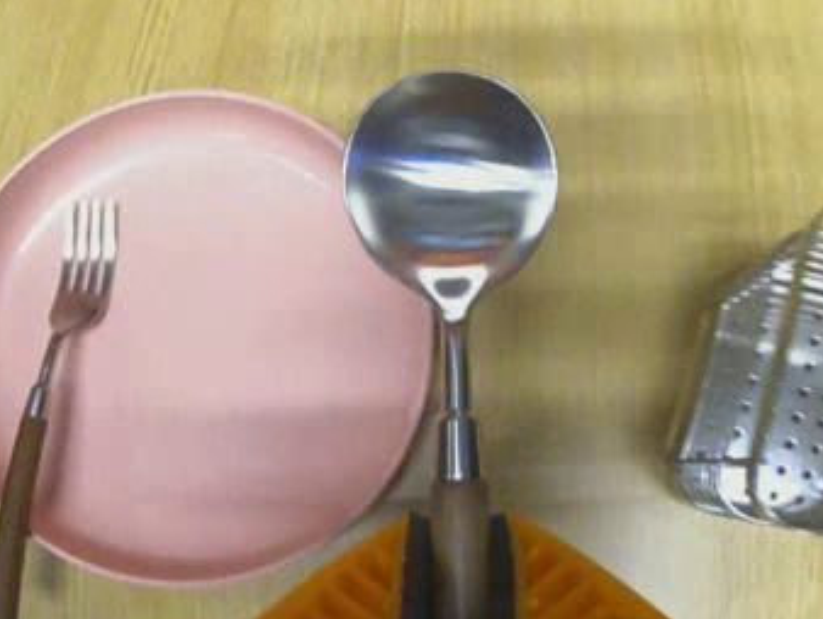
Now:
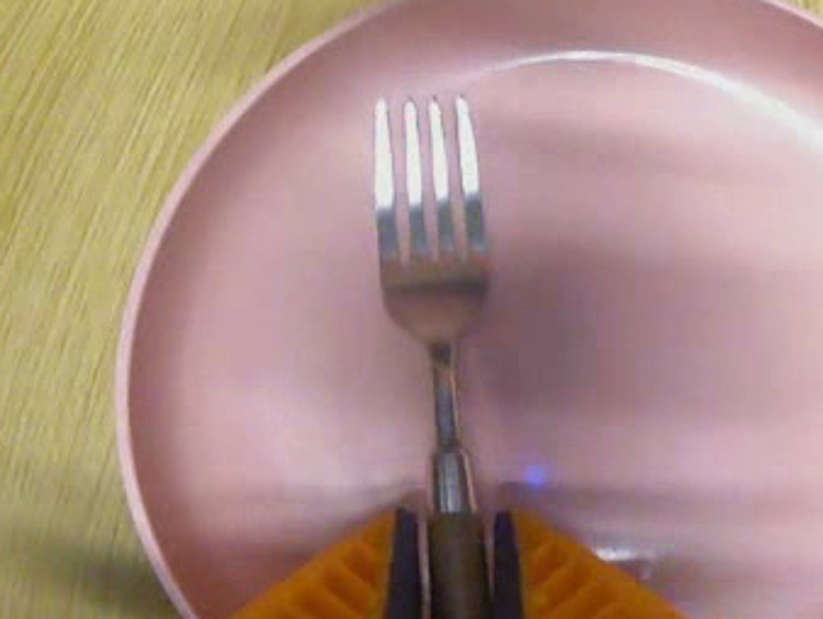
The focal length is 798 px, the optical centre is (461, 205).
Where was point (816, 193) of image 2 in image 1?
[299, 212]
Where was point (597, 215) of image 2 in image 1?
[169, 248]
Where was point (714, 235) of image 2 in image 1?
[235, 249]
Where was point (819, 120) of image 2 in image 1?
[298, 164]
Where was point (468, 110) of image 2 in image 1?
[99, 199]
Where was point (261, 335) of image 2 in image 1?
[12, 340]
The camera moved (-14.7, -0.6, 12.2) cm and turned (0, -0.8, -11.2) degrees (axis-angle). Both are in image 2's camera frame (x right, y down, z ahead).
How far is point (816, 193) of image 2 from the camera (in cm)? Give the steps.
Match in image 1: (299, 212)
Lens distortion: too large to triangulate
Depth ~ 18.6 cm
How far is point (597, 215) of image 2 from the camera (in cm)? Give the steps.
Match in image 1: (169, 248)
Lens distortion: too large to triangulate
Depth ~ 18.6 cm
